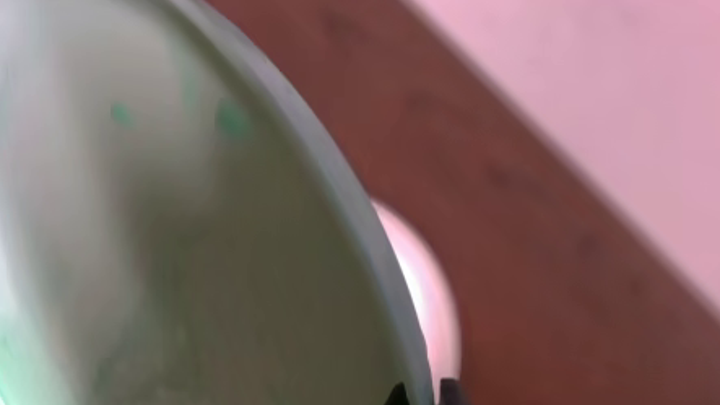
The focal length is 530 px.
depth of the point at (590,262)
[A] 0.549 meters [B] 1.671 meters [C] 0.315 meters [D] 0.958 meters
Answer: [A]
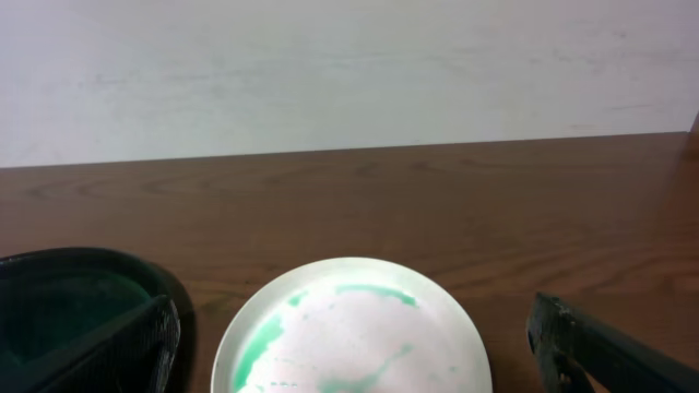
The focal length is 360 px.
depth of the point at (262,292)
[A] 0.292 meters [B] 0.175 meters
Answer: [A]
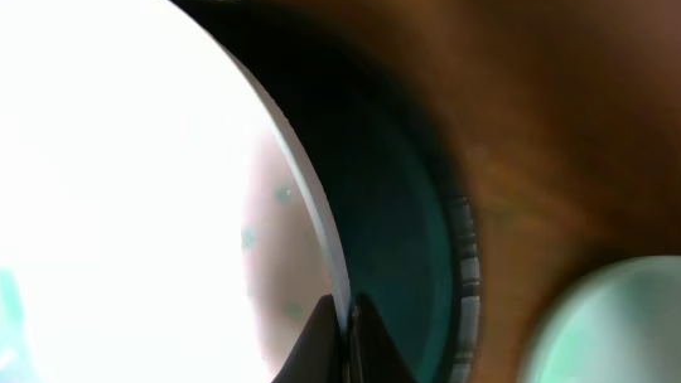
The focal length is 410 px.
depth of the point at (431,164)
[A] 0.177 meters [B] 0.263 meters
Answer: [B]
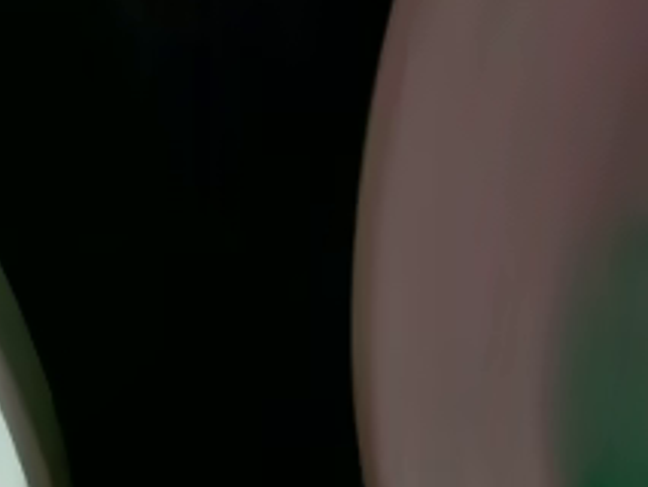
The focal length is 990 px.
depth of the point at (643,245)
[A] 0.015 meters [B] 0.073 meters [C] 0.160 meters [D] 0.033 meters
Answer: [B]
